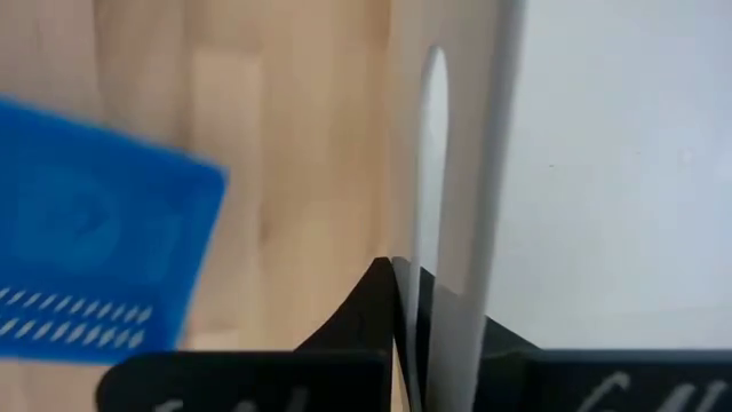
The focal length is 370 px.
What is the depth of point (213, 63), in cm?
23.4
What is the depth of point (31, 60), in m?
0.200
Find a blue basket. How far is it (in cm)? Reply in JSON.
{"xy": [110, 199], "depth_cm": 22.4}
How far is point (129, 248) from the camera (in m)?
0.232
